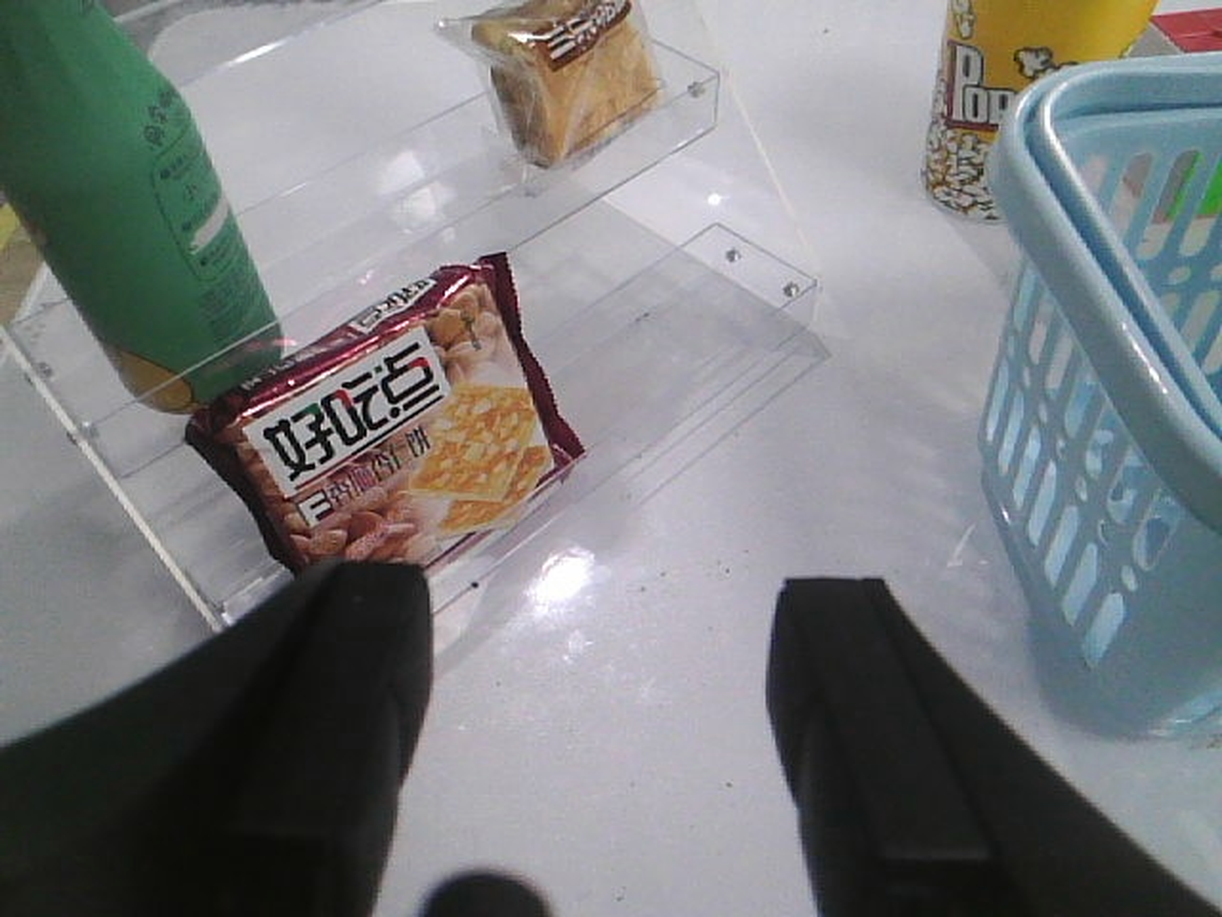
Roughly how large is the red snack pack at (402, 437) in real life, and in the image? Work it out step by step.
Actual size ≈ 13.6 cm
Endpoints: (257, 522), (535, 360)
Size in pixels = √((535 − 257)² + (522 − 360)²) = 322 px
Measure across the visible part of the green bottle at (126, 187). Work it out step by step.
Actual size ≈ 6.5 cm
Endpoints: (37, 244), (202, 140)
Size in pixels = √((202 − 37)² + (244 − 140)²) = 195 px
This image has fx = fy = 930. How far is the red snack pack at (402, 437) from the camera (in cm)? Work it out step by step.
Depth = focal length × actual size / size in pixels = 930 × 13.6 / 322 = 39.3 cm
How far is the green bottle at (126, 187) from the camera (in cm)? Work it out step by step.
Depth = focal length × actual size / size in pixels = 930 × 6.5 / 195 = 31.0 cm
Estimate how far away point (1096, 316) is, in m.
0.28
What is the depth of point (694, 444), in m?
0.49
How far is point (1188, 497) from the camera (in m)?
0.25
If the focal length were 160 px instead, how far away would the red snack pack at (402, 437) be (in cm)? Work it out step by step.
Depth = focal length × actual size / size in pixels = 160 × 13.6 / 322 = 6.8 cm
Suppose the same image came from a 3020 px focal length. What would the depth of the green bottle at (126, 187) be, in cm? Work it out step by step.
Depth = focal length × actual size / size in pixels = 3020 × 6.5 / 195 = 100.7 cm
